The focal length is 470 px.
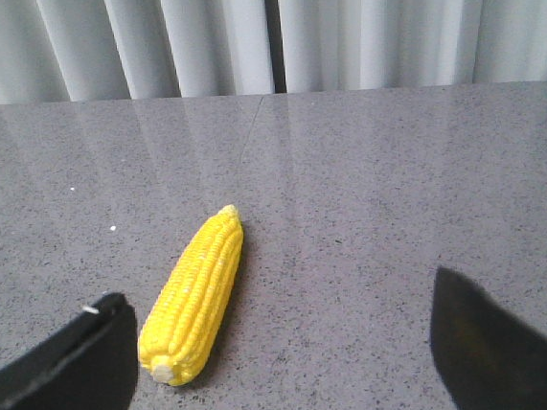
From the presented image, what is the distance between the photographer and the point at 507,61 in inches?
27.41

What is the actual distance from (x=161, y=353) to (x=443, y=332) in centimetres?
23.7

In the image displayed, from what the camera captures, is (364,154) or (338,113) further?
(338,113)

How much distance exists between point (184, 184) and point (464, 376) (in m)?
0.476

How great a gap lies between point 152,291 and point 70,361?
336mm

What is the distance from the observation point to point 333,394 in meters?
0.318

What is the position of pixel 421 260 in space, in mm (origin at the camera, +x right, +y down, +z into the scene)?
(129, 48, 410)

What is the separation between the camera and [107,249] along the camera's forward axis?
0.464m

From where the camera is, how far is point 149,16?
73.3 cm

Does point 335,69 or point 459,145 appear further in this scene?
point 335,69

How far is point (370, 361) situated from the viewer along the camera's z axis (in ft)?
1.097

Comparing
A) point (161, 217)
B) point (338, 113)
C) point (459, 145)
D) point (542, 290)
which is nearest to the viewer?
point (542, 290)

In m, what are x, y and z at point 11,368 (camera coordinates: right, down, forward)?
(-0.045, 0.028, 0.083)

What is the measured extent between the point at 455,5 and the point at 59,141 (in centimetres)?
58.8

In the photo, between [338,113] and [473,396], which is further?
[338,113]

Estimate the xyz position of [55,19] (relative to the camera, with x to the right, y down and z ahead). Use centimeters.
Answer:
(-33.5, -28.4, 72.6)

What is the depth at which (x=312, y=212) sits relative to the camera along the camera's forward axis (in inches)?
19.02

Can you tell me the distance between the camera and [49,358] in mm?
84

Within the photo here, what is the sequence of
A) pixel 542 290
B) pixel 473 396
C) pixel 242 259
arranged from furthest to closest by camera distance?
pixel 242 259
pixel 542 290
pixel 473 396

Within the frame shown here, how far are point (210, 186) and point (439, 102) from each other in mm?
349

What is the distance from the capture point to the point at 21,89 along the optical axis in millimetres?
817

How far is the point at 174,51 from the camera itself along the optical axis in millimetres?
747

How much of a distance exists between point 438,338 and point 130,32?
0.732 meters
